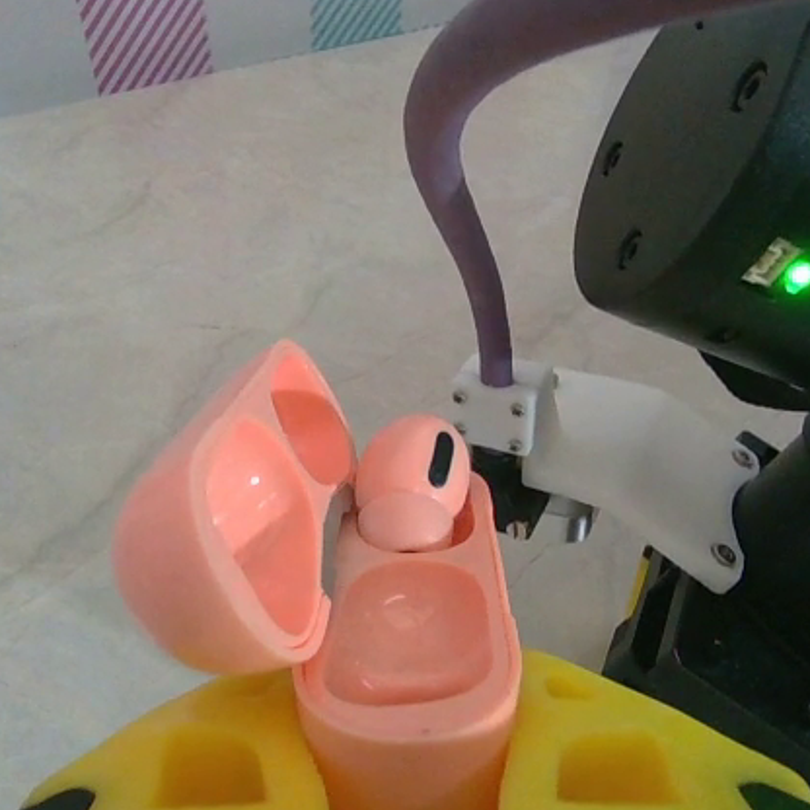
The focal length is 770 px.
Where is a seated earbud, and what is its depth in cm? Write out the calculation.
Location: (411, 487)
Endpoints: (359, 473), (466, 494)
Size in pixels = √((466 - 359)² + (494 - 473)²) = 109 px
Actual size ≈ 1.3 cm
Distance from the camera = focal length · actual size / size in pixels = 770 · 1.3 / 109 = 9.2 cm
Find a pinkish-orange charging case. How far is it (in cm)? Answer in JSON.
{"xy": [407, 664], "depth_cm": 7.2}
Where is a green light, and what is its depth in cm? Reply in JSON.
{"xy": [801, 273], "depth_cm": 9.9}
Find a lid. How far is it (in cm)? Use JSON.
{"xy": [217, 552], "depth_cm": 6.3}
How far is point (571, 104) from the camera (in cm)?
56.5
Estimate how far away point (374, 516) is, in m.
0.088
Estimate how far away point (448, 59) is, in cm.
6.6
